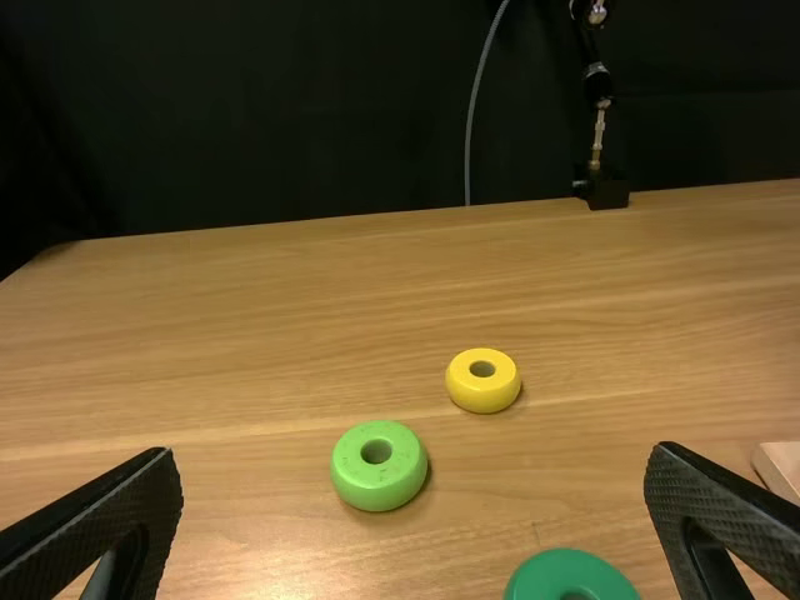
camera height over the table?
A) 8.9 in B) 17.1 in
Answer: A)
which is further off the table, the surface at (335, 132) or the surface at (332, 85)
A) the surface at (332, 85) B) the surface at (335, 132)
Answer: A)
